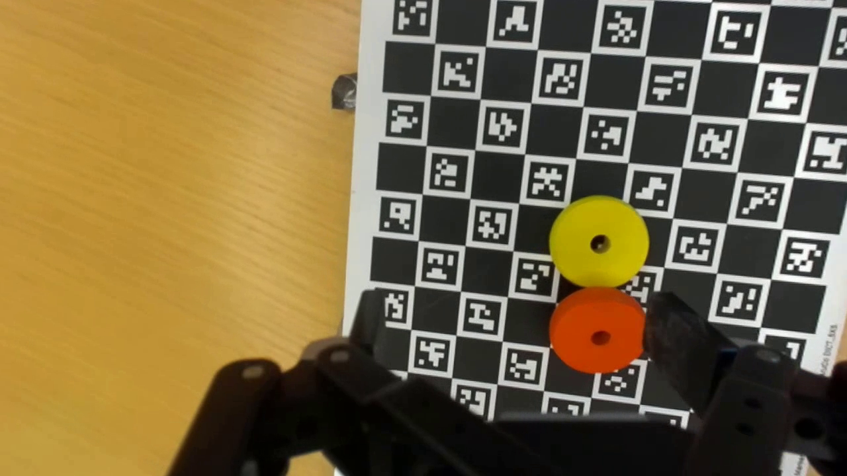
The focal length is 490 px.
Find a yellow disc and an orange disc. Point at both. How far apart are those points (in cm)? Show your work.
Yellow disc: at (598, 233), depth ≈ 18.5 cm
Orange disc: at (598, 316), depth ≈ 18.4 cm
Offset in the image plane ≈ 3.1 cm
Depth offset = 18.5 − 18.4 = 0.1 cm
Straight-line distance = √(offset in the image plane² + depth offset²) = √(3.1² + 0.1²) = 3.1 cm
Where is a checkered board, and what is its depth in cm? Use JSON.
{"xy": [542, 103], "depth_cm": 19.0}
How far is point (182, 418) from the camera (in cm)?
27.1
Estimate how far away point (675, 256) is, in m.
0.192
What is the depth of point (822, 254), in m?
0.185
